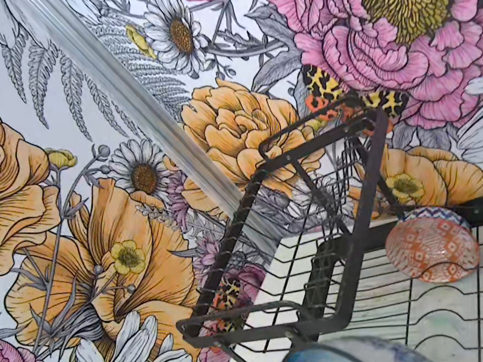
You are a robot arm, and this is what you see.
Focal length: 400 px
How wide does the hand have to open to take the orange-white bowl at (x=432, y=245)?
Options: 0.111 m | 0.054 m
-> 0.111 m
